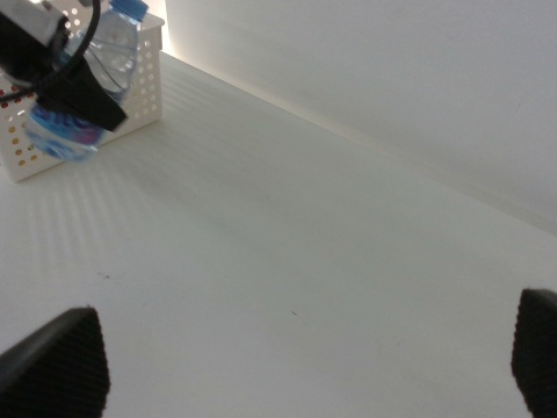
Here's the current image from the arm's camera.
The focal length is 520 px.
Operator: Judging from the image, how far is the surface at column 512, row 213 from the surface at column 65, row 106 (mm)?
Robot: 563 millimetres
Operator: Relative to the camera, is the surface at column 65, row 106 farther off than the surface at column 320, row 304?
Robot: Nope
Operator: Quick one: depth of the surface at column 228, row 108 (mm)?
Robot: 814 millimetres
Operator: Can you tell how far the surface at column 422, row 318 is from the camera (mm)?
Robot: 518 millimetres
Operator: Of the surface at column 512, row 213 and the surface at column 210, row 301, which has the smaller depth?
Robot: The surface at column 210, row 301
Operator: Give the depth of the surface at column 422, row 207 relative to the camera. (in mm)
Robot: 662 millimetres
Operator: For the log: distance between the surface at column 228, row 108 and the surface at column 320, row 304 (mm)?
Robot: 404 millimetres
